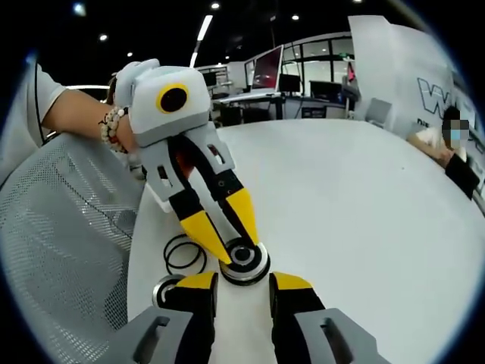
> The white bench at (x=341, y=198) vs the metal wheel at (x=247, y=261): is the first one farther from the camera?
Yes
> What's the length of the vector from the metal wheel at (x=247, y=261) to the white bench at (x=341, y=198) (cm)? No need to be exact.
From the metal wheel at (x=247, y=261) to the white bench at (x=341, y=198) it is 17 cm.
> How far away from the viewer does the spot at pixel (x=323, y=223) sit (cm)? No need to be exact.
Seen from the camera, the spot at pixel (x=323, y=223) lies at a depth of 17 cm.
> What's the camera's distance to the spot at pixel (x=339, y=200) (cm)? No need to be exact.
The camera is separated from the spot at pixel (x=339, y=200) by 20 cm.
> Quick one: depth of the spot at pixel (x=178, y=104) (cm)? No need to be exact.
Seen from the camera, the spot at pixel (x=178, y=104) lies at a depth of 11 cm.
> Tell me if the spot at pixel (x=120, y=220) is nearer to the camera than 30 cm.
Yes
